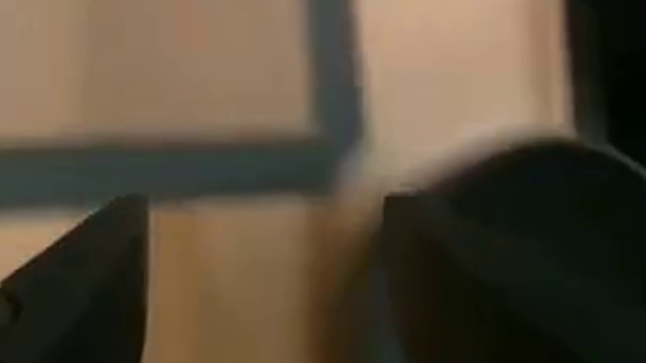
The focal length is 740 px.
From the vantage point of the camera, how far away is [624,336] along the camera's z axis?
0.233 feet

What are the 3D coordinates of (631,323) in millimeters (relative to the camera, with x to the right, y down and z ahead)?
(27, 13, 74)

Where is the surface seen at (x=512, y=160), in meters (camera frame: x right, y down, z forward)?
(0.079, -0.010, 0.334)

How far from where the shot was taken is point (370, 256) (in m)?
0.314

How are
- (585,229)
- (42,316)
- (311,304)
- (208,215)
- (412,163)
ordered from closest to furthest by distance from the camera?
1. (42,316)
2. (208,215)
3. (311,304)
4. (412,163)
5. (585,229)

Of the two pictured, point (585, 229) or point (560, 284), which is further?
point (585, 229)

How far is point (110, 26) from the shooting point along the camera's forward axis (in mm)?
260

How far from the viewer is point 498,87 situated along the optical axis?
0.355 meters

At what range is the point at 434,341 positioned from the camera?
94 millimetres

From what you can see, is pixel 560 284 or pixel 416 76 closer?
pixel 560 284

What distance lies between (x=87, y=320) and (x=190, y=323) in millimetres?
208

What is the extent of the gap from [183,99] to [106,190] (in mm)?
45

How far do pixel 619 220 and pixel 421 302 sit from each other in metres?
0.289

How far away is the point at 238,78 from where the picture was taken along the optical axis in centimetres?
28.6

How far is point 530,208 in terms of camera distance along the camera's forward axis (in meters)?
0.342

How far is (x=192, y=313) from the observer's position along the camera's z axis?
27.3cm

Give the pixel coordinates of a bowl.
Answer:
(564,254)

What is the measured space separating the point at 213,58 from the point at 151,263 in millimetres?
81
